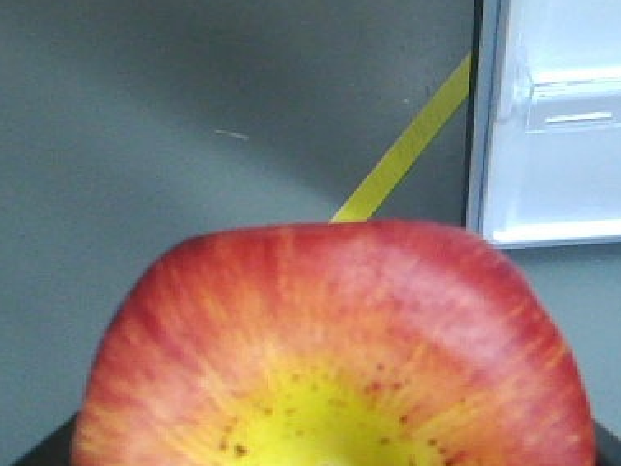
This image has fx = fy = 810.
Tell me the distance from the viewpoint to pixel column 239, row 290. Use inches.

4.4 in

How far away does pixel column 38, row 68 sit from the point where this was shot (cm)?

173.5 cm

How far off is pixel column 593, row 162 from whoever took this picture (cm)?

109.4 cm

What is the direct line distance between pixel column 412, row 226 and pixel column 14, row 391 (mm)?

1292 mm

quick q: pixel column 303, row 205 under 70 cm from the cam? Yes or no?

No

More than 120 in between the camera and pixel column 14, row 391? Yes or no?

No

